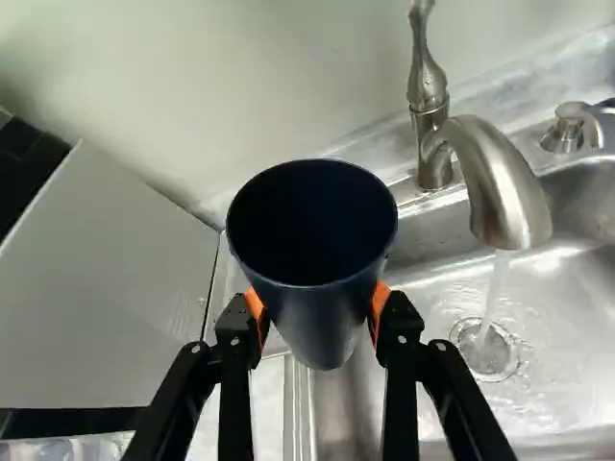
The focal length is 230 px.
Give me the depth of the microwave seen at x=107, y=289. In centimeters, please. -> 31.8 cm
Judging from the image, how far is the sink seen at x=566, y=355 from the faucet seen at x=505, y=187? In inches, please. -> 17.7 in
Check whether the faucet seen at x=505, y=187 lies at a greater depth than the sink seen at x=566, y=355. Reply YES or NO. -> NO
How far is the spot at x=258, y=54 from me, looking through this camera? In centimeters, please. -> 32.9 cm
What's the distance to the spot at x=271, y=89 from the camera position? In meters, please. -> 0.370 m
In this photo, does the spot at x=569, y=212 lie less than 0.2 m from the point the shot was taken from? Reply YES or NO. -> NO
